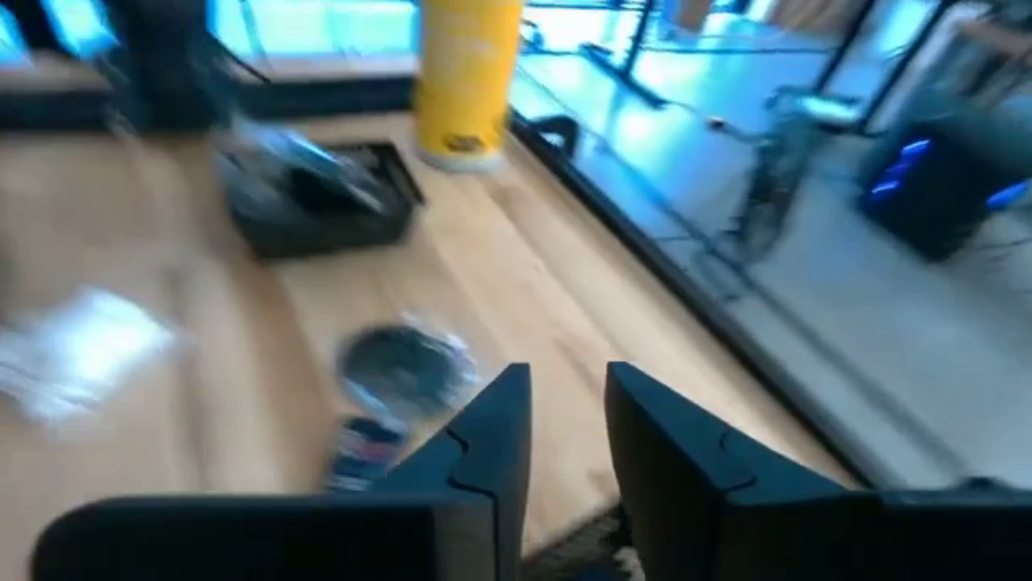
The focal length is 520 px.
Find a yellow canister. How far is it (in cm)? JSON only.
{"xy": [468, 26], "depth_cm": 48.7}
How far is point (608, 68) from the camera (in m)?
3.373
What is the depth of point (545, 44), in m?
3.390
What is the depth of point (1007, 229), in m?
2.422
